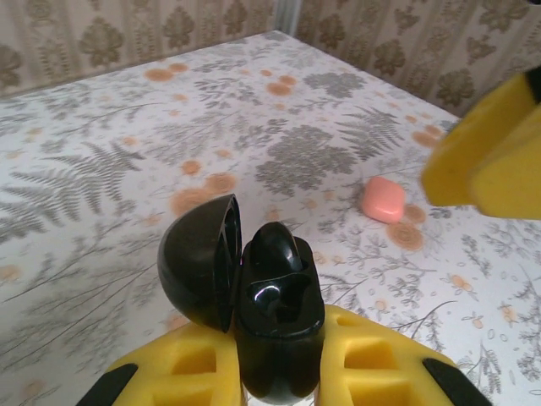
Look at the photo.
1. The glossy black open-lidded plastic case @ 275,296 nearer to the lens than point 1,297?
Yes.
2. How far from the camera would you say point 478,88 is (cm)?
Looks like 59 cm.
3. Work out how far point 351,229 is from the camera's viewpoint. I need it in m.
Roughly 0.34 m from the viewpoint.
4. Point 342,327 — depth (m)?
Close to 0.07 m.
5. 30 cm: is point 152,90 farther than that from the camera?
Yes.
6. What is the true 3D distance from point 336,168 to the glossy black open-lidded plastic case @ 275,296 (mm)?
That's roughly 343 mm.
